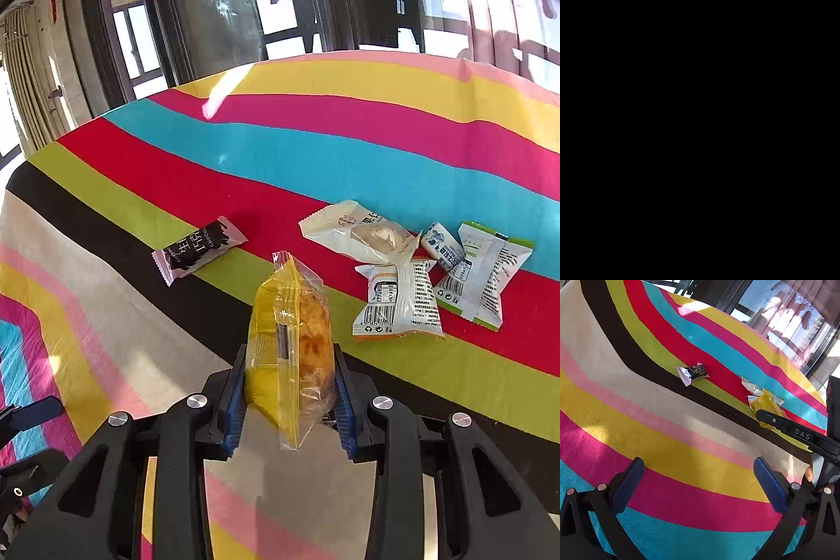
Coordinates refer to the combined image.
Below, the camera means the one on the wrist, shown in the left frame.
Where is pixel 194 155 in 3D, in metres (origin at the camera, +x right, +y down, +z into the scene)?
(-0.103, -0.149, 0.281)

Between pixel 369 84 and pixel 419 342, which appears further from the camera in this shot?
pixel 369 84

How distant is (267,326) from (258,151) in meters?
0.215

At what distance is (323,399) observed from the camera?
91mm

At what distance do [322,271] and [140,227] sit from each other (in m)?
0.207

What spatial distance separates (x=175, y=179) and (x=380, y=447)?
30.6cm

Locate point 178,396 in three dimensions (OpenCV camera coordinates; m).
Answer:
(-0.067, 0.075, 0.152)

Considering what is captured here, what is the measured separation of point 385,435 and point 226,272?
0.185 metres

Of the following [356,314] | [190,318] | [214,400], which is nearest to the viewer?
[214,400]

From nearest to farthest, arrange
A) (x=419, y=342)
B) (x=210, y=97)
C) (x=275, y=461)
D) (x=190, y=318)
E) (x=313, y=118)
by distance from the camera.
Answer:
(x=275, y=461), (x=419, y=342), (x=190, y=318), (x=313, y=118), (x=210, y=97)

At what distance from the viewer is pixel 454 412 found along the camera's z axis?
112mm

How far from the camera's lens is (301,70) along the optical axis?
21.5 centimetres

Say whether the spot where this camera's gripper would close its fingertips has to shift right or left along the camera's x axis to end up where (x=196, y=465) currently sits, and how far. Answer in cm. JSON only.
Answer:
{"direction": "left", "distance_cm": 2.8}

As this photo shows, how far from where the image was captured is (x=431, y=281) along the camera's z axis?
6.53 inches

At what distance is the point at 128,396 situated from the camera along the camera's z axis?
155 millimetres

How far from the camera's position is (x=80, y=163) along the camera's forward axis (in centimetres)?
23.8

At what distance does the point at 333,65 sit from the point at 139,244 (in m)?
0.279

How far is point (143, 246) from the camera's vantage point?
0.867 ft

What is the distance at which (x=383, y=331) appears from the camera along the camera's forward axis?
148 millimetres

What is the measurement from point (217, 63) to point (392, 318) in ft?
2.721

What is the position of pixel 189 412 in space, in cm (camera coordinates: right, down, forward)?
(-2.8, 4.1, 7.2)

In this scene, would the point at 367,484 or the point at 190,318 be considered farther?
the point at 190,318

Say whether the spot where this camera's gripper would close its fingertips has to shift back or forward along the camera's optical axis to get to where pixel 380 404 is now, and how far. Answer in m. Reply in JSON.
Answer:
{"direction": "back", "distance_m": 0.055}

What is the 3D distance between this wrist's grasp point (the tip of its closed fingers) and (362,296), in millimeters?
78

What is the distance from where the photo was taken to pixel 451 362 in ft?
0.434

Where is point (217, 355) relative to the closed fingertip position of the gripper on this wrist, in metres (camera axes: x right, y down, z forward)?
(-0.048, 0.011, 0.043)

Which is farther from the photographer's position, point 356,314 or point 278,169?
point 278,169
